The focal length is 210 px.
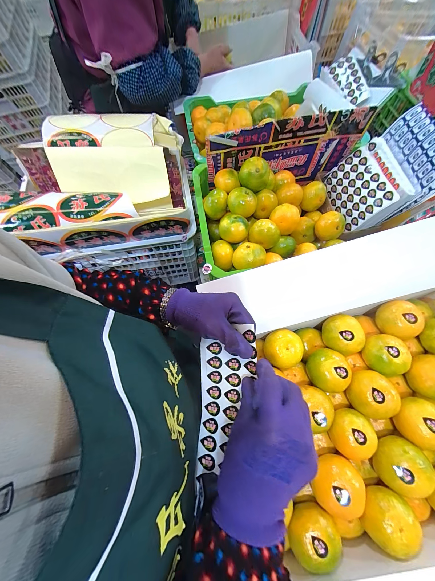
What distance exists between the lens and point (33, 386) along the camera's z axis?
0.13 meters

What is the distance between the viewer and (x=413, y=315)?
0.34 metres

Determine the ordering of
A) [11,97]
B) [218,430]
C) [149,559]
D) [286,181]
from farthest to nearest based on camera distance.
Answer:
[11,97], [286,181], [218,430], [149,559]

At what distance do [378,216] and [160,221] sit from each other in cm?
50.4

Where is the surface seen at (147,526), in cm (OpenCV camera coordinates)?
(-5.1, 17.0, 14.8)

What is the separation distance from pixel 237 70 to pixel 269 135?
45.1cm

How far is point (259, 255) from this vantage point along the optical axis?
419mm

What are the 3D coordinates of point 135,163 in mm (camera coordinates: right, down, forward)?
(-219, -338, 550)

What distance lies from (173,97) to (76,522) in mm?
919

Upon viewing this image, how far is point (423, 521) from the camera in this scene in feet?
0.97

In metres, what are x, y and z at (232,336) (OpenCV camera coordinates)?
(0.019, 0.059, 0.267)

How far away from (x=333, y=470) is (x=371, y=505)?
0.06 meters

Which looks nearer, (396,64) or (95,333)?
(95,333)

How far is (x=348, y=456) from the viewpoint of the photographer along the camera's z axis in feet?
1.00

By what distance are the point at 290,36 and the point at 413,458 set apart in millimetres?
1329

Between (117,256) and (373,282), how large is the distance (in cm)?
58.2

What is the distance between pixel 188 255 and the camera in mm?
616

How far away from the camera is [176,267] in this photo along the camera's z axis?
0.67m

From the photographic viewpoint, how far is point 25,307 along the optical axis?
0.15 meters

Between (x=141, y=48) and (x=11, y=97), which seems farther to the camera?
(x=11, y=97)

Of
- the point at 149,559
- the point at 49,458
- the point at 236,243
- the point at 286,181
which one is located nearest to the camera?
the point at 49,458

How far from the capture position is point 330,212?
47.7 centimetres
